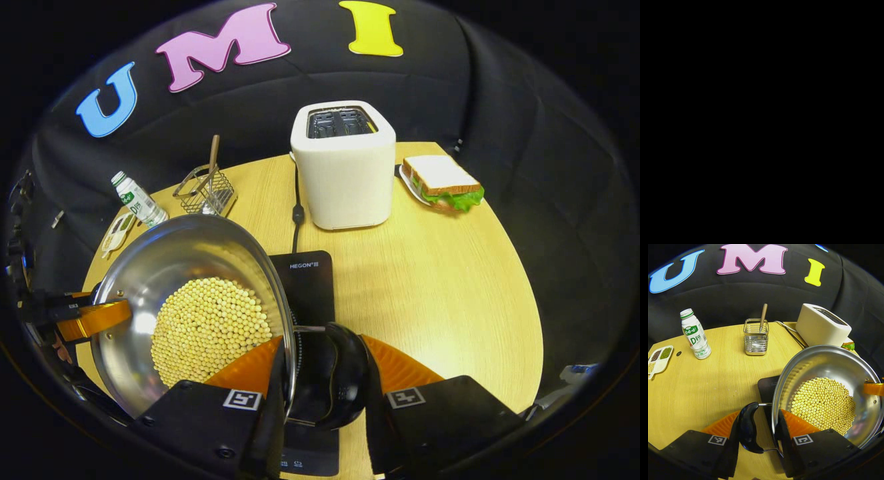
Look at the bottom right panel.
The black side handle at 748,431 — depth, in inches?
3.5in.

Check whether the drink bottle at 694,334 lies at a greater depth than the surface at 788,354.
No.

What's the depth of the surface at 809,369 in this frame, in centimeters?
20.4cm.

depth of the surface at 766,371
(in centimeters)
31.3cm.

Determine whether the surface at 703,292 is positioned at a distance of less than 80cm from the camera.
Yes.

